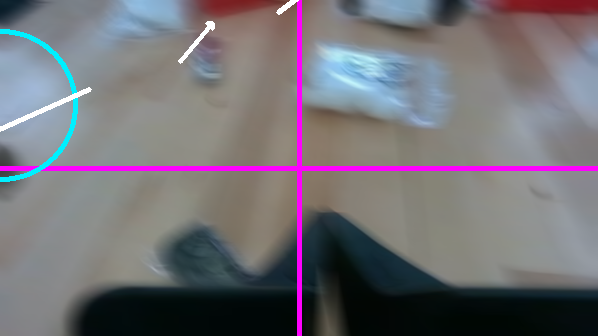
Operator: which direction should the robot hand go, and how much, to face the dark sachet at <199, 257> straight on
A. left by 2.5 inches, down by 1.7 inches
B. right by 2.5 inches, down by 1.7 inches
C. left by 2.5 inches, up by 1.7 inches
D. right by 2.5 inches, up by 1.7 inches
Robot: A
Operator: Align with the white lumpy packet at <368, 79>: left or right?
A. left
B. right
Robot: B
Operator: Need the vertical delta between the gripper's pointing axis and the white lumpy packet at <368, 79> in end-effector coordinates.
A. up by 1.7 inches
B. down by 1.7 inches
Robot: A
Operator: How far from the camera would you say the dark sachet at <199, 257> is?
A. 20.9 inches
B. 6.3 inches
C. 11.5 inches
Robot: B
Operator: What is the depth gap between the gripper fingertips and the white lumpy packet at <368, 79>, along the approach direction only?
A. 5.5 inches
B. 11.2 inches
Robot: A
